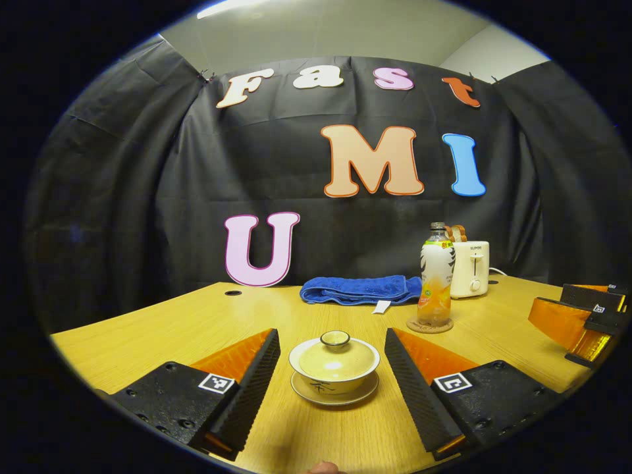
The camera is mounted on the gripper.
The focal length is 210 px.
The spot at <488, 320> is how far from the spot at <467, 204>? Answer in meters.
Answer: 0.519
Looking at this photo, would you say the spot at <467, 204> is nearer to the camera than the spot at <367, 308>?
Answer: No.
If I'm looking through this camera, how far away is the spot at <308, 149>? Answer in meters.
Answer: 0.710
